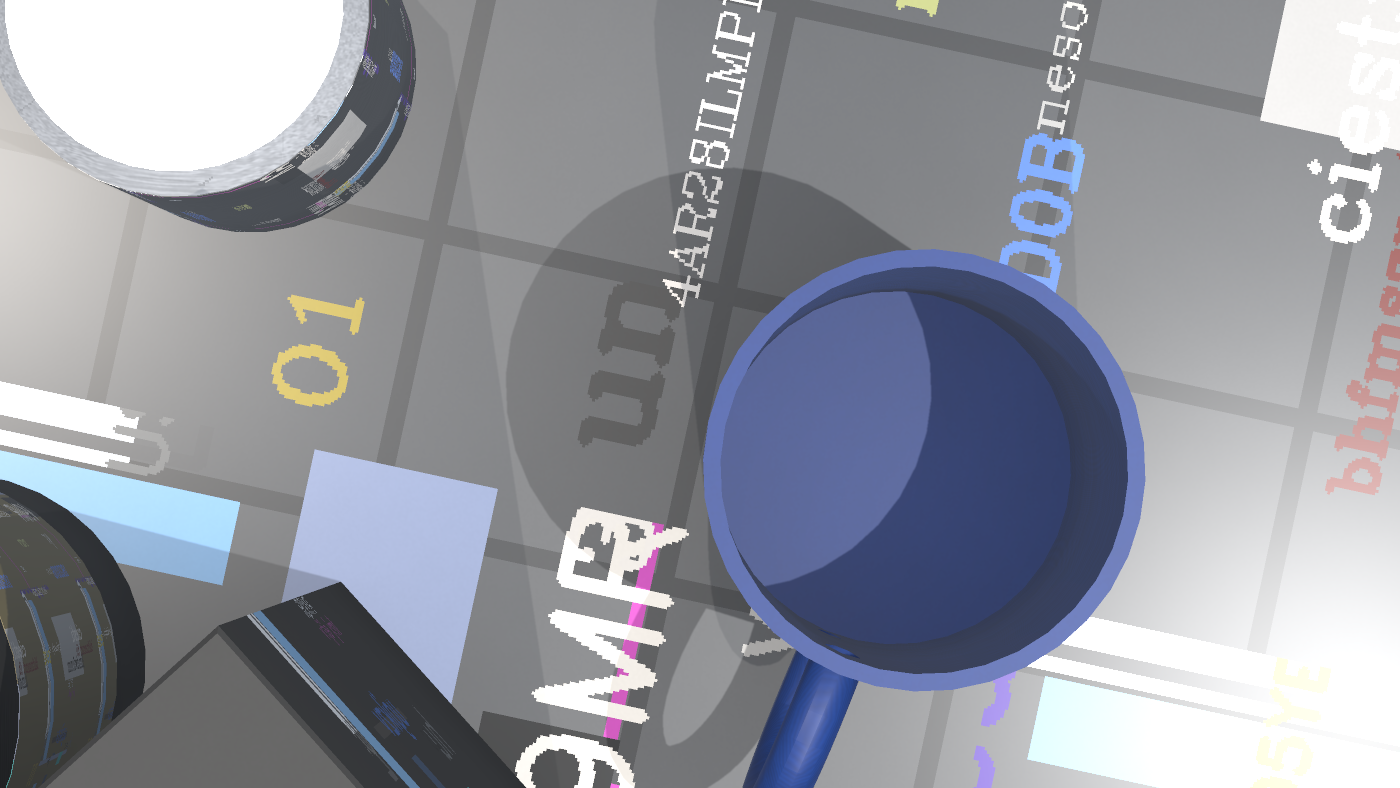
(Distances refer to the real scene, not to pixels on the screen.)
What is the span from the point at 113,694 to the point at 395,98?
4.93 inches

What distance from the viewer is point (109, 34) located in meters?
0.69

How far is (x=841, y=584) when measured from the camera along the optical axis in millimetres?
807

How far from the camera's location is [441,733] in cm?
75.3

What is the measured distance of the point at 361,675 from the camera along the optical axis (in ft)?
2.35

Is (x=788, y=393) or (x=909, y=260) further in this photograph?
(x=788, y=393)

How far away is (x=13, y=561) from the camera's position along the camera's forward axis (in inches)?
27.67

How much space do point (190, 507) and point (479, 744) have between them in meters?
0.08

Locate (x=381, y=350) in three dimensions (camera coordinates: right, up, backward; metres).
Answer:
(-0.064, 0.009, -0.812)

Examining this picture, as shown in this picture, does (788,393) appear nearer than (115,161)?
No

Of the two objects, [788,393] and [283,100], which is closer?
[283,100]

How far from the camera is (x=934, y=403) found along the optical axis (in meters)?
0.81

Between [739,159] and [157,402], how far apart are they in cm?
12.7

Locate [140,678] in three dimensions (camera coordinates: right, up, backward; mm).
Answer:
(-111, -57, -805)

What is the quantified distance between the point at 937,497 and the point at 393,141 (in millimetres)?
129

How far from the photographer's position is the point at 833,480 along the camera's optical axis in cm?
80.8

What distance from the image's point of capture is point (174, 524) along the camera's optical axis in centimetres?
81.2
